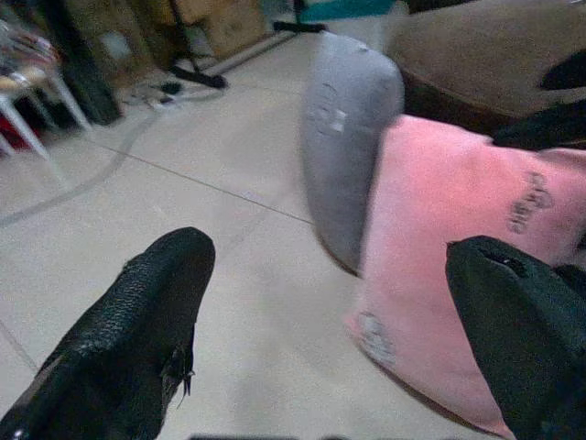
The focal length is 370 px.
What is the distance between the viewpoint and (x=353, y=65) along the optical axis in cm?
56.2

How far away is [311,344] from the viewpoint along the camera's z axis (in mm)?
691

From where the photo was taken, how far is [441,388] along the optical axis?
0.544 m

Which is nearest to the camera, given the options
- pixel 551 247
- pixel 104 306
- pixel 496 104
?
pixel 104 306

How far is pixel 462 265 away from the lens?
9.3 centimetres

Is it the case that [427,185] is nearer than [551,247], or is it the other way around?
[551,247]

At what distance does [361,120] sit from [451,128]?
140 millimetres

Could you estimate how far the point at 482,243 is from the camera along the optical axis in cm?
8.9

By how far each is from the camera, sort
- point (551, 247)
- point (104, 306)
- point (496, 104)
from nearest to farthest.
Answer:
1. point (104, 306)
2. point (551, 247)
3. point (496, 104)

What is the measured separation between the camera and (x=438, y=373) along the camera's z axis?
544 mm

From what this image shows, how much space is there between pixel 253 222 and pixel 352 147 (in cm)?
43.0

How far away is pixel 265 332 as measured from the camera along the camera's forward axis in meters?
0.724

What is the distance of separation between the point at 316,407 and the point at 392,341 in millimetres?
174

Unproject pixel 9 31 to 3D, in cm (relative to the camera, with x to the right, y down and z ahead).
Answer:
(-94.4, -60.2, 121.5)

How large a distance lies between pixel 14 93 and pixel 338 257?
124.8 centimetres

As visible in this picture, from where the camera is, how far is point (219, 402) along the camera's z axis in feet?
2.102

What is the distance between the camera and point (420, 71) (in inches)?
22.03

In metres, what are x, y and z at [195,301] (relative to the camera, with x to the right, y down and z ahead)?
(-0.024, 0.020, 0.087)

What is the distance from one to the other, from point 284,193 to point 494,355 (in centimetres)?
93.7

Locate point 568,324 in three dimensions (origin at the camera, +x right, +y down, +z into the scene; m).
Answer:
(0.045, 0.018, 0.063)

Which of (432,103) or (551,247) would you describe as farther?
(432,103)

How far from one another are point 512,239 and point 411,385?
11.72 inches

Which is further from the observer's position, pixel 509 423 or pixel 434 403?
pixel 434 403
